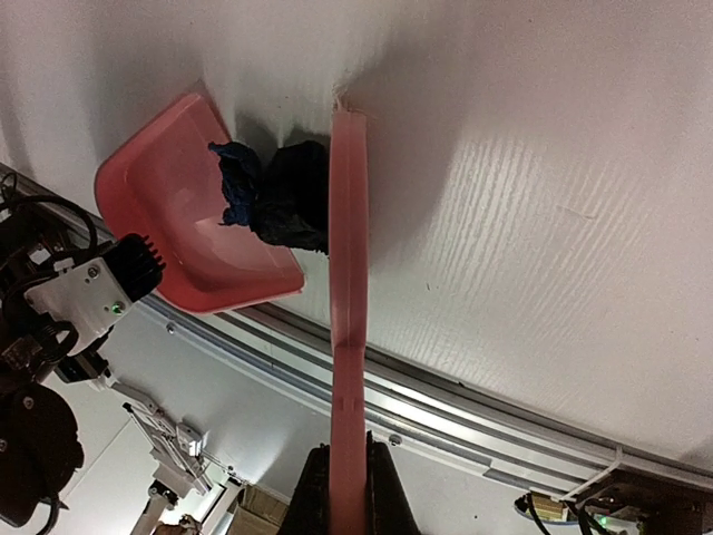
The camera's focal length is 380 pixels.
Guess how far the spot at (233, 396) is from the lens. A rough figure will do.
405 millimetres
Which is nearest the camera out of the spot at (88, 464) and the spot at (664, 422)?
the spot at (664, 422)
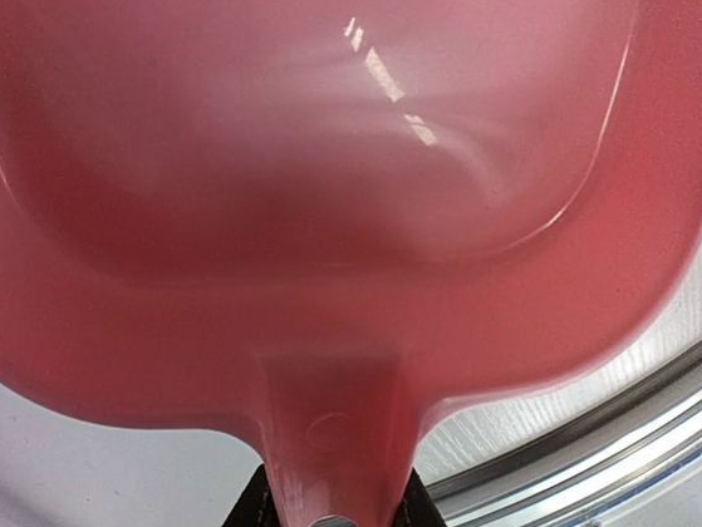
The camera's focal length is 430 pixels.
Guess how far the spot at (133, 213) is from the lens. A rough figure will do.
73 millimetres
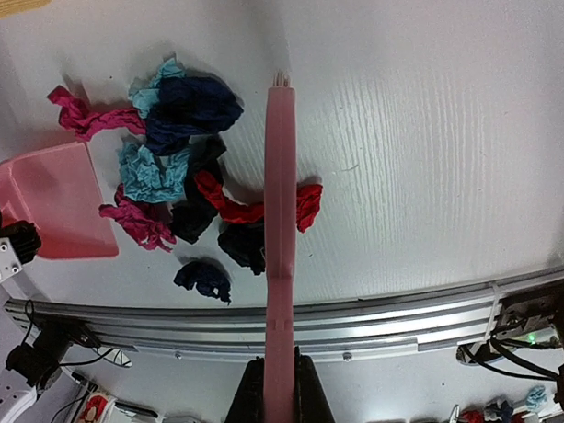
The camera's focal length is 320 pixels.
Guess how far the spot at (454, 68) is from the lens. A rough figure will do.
174 millimetres
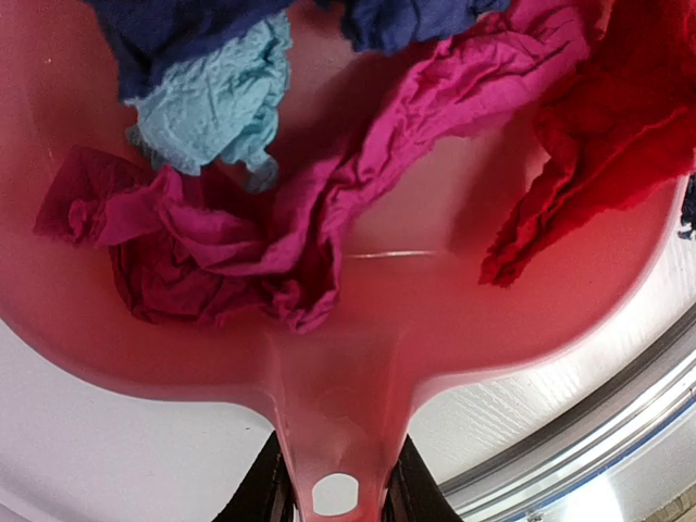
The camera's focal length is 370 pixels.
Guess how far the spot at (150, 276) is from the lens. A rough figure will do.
64 millimetres
